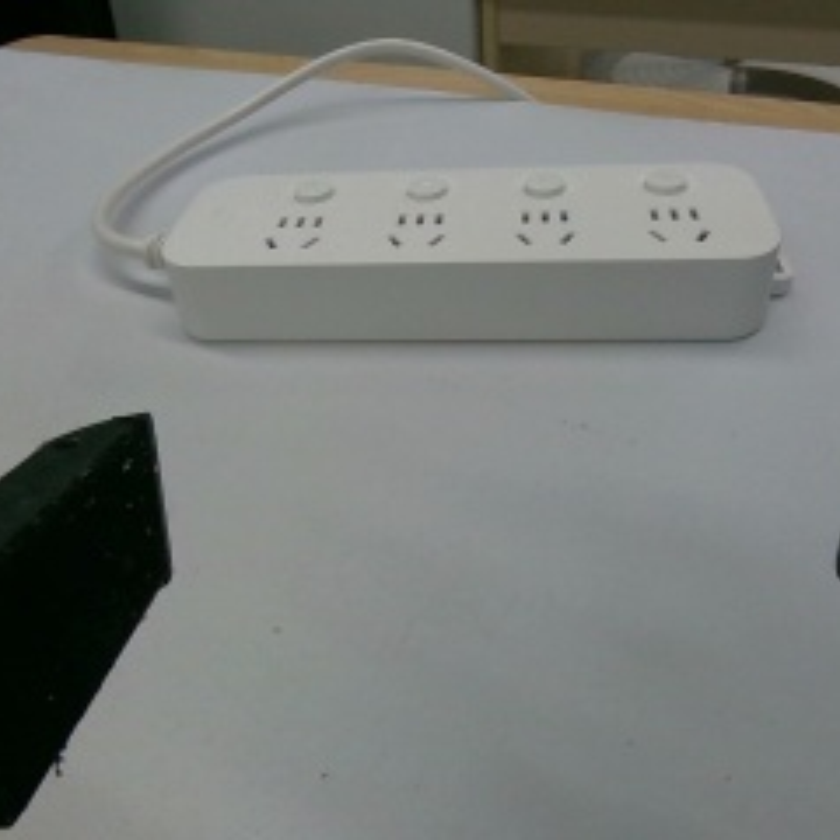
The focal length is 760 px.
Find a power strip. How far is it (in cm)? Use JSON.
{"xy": [600, 253], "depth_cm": 23.6}
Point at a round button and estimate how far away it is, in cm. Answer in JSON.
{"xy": [666, 183], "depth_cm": 26.3}
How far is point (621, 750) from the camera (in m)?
0.15
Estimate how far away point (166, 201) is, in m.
0.36
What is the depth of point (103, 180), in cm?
38.9
